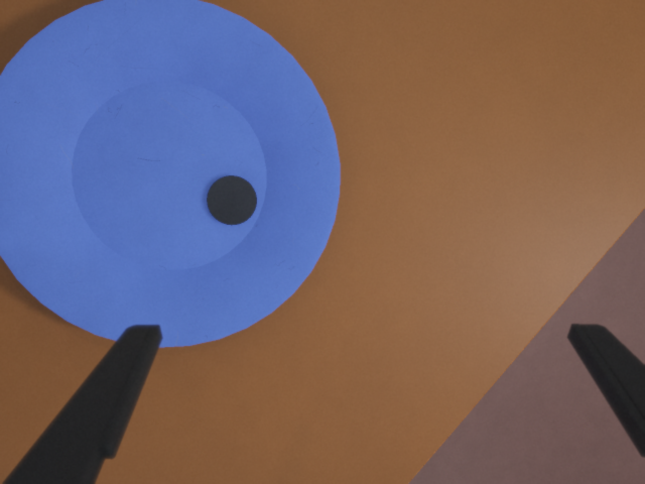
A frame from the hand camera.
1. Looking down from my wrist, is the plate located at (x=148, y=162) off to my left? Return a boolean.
True
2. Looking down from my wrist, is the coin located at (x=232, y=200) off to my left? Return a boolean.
True
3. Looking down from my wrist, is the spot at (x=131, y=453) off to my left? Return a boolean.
True
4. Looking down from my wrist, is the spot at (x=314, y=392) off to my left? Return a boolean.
True
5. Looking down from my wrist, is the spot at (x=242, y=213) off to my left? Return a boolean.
True
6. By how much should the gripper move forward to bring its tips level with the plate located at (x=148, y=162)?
Something like 137 mm.
